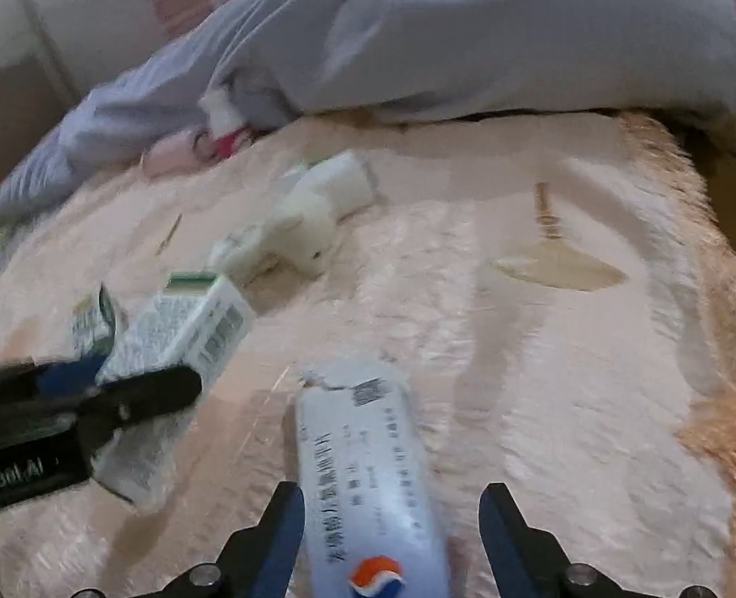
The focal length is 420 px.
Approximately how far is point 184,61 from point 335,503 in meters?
0.629

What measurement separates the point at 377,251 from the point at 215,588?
0.240 meters

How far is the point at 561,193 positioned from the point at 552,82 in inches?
3.90

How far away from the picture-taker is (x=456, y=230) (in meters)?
0.269

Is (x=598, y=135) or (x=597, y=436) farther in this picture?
(x=598, y=135)

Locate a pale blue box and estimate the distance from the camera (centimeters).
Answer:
[374,518], 12.6 centimeters

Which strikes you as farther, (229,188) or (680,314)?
(229,188)

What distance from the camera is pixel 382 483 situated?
0.443 ft

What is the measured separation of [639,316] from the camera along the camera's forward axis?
177 millimetres

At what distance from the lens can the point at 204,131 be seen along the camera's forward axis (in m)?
0.534

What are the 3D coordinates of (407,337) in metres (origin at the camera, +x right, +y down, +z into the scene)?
(0.020, 0.020, 0.218)

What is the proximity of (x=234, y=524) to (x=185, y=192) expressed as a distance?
423mm

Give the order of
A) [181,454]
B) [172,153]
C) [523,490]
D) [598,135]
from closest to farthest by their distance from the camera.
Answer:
1. [523,490]
2. [181,454]
3. [598,135]
4. [172,153]

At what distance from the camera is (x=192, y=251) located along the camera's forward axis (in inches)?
15.55

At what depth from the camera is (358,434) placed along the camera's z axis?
154mm

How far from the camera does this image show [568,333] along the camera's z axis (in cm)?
18.0

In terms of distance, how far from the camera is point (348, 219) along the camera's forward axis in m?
0.328

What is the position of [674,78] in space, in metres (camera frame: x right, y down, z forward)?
(0.222, -0.184, 0.225)
